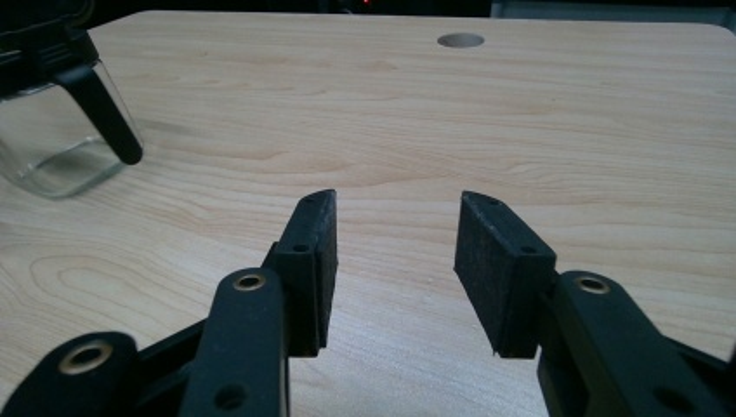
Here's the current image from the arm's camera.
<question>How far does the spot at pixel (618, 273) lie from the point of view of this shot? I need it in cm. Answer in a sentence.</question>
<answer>The spot at pixel (618, 273) sits 16.6 centimeters from the camera.</answer>
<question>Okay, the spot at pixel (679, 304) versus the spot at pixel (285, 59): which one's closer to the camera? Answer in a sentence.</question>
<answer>Of the spot at pixel (679, 304) and the spot at pixel (285, 59), the lower depth value goes to the spot at pixel (679, 304).</answer>
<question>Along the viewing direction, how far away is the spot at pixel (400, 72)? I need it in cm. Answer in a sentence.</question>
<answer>In camera coordinates, the spot at pixel (400, 72) has a depth of 35.0 centimeters.</answer>
